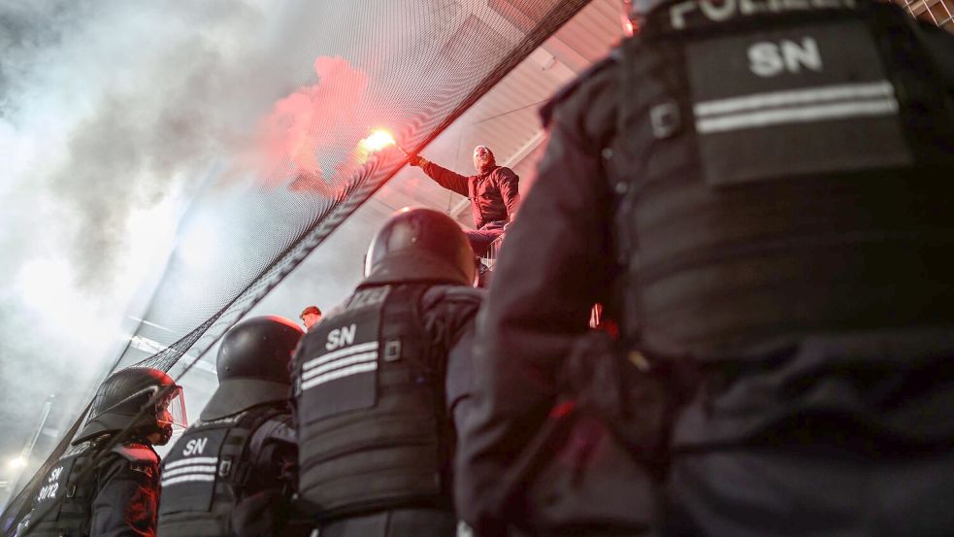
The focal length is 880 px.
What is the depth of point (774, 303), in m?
1.113
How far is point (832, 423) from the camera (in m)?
1.060
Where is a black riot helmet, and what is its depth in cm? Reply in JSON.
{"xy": [419, 250], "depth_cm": 218.3}
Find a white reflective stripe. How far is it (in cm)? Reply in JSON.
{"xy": [794, 97], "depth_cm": 118.5}
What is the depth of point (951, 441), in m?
1.042
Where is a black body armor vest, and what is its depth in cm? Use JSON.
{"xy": [370, 409], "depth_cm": 186.9}
